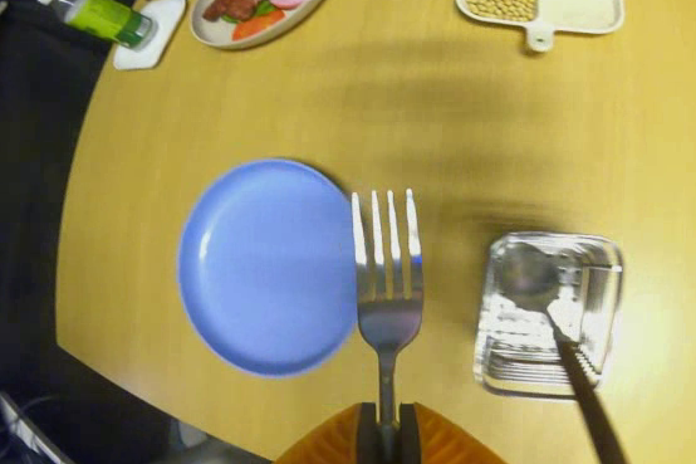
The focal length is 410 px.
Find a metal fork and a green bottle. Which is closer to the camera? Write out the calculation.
Metal fork: pixel (378, 309), depth ≈ 15.9 cm
Green bottle: pixel (133, 23), depth ≈ 41.3 cm
Comparison: 15.9 < 41.3
Answer: metal fork
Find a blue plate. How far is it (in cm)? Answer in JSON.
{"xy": [266, 237], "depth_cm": 37.3}
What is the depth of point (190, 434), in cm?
132.9
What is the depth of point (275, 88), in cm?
38.5
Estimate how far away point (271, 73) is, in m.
0.388
